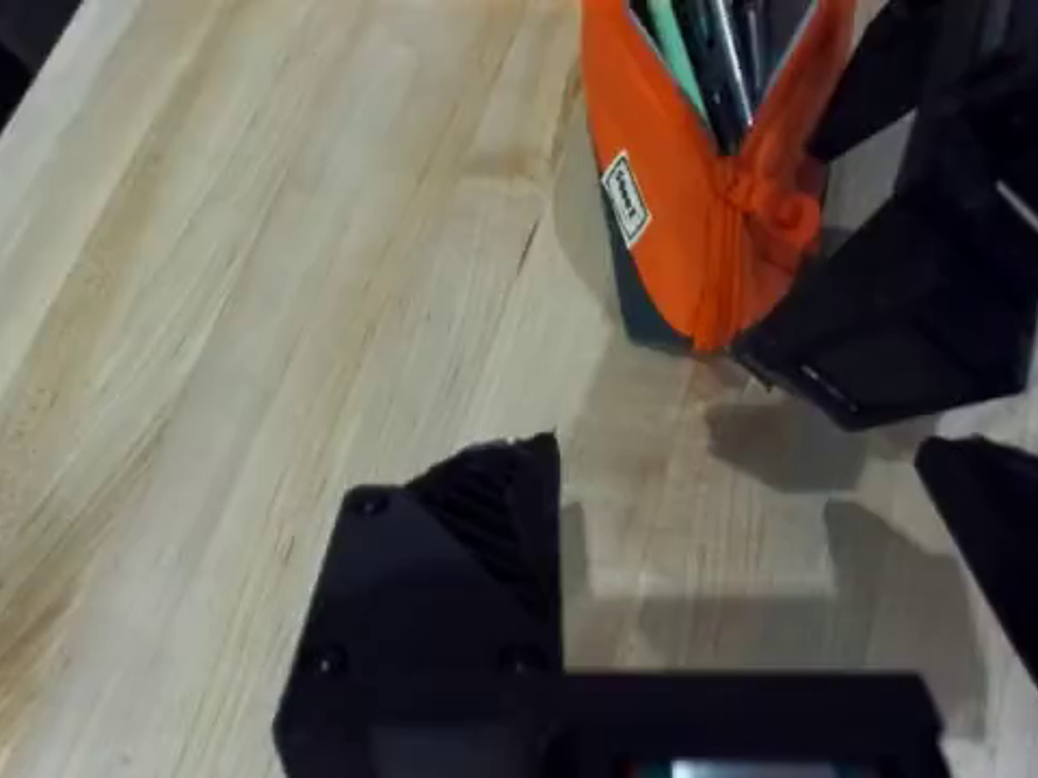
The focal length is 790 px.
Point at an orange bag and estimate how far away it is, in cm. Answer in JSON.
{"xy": [714, 212], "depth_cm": 28.0}
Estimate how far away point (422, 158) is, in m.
0.402
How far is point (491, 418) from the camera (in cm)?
34.9
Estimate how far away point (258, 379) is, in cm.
37.0
